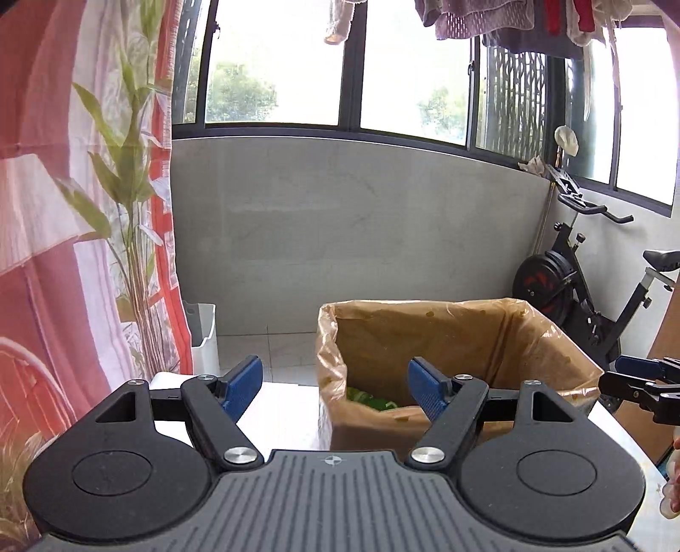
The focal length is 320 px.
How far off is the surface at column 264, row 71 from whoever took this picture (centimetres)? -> 122.8 centimetres.
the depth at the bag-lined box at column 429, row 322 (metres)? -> Roughly 0.403 metres from the viewpoint.
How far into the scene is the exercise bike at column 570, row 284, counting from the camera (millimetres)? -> 1321 millimetres, roughly.
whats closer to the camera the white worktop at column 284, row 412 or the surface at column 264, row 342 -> The white worktop at column 284, row 412 is closer.
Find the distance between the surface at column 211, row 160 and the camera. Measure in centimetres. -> It's 122.6 centimetres away.
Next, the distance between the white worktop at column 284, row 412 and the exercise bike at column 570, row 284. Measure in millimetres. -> Around 1563 millimetres.
